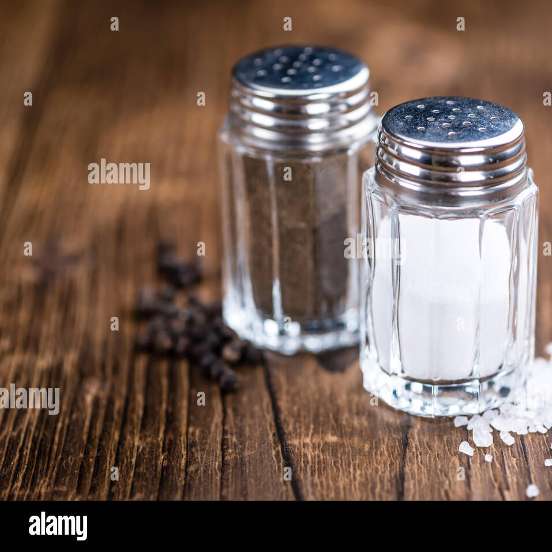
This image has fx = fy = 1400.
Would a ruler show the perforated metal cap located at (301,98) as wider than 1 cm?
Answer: Yes.
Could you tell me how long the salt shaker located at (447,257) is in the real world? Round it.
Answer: 7 cm.
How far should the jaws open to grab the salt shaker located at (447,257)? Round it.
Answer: 4 cm.
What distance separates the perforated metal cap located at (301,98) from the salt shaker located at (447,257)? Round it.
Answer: 5 cm.
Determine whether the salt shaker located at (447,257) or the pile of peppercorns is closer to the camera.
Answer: The salt shaker.
